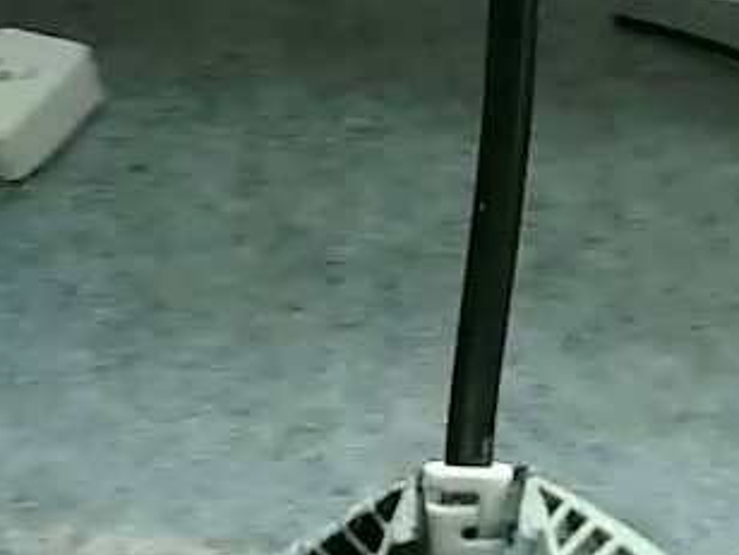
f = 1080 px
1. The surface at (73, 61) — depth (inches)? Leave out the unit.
13
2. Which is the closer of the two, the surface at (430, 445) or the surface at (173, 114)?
surface at (430, 445)
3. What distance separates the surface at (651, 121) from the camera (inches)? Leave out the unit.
14
